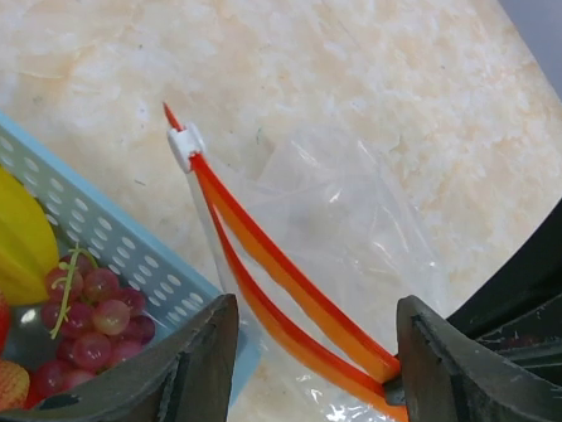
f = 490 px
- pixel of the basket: (95, 226)
